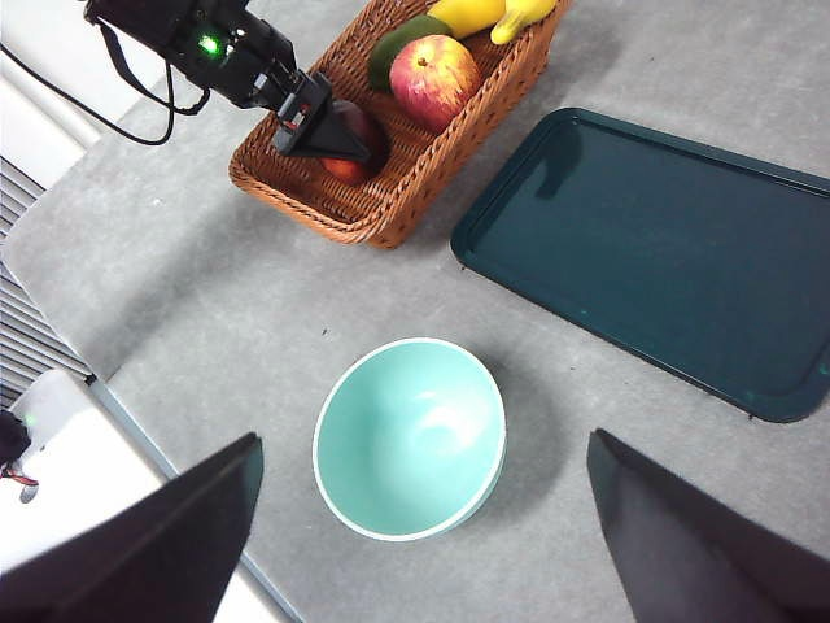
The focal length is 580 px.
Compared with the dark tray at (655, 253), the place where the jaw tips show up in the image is lower.
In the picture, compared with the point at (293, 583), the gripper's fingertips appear higher.
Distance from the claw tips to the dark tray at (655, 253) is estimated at 32.2 cm.
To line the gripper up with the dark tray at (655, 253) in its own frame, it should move 15.6 cm to the right and 3.6 cm down.
